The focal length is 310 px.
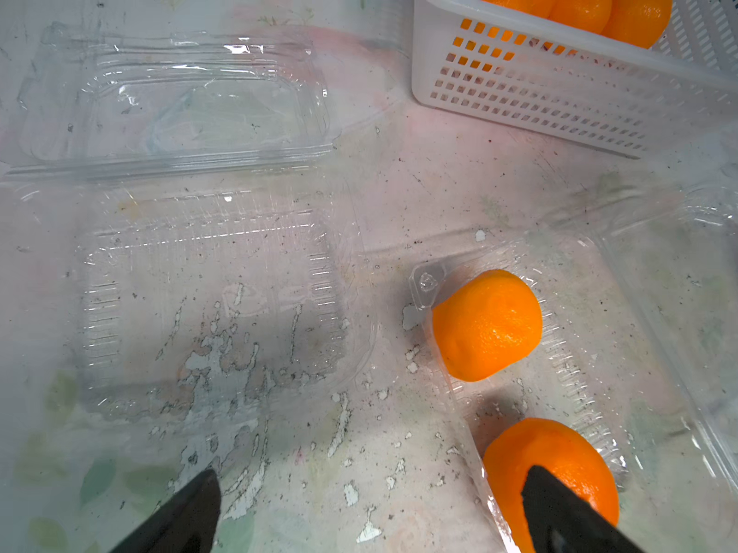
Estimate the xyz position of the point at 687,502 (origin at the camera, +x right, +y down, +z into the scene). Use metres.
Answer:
(0.251, 0.166, 0.231)

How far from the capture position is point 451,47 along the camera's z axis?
26.0cm

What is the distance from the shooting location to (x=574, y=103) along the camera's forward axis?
29.6cm

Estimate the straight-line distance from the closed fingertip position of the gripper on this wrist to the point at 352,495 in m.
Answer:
0.134

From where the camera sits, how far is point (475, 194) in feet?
0.972

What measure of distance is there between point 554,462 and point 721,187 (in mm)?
395

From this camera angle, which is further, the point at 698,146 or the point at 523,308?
the point at 698,146

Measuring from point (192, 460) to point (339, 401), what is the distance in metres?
0.097

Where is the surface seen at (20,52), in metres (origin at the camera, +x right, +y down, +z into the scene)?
(-0.288, -0.174, 0.272)

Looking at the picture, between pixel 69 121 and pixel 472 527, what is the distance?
41.9 cm

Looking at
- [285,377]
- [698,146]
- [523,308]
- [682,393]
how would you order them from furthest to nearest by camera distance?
[698,146], [682,393], [285,377], [523,308]

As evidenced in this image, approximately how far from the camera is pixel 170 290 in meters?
0.225

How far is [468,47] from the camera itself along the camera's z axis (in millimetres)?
259

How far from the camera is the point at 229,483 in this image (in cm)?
19.0

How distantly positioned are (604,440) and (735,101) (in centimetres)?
29.1

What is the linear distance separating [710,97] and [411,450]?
0.370 meters

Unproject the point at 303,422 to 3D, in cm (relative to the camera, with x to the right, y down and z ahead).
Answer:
(-4.5, 9.5, 20.9)

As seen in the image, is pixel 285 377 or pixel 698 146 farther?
pixel 698 146

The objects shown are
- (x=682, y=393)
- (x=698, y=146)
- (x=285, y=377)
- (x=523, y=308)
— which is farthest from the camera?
(x=698, y=146)

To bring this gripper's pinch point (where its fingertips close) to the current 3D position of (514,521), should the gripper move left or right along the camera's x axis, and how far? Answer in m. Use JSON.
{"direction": "right", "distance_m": 0.083}

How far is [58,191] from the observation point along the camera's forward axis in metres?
0.237

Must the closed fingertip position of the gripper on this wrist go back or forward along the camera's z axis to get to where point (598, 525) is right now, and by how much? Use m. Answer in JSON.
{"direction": "back", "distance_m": 0.028}

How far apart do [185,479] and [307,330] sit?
114 mm

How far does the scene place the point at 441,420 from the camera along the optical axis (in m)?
0.223

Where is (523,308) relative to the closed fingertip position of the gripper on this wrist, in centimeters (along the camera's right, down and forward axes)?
(9.4, -3.6, 9.7)

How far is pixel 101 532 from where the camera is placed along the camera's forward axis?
0.568ft

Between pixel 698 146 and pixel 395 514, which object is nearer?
pixel 395 514
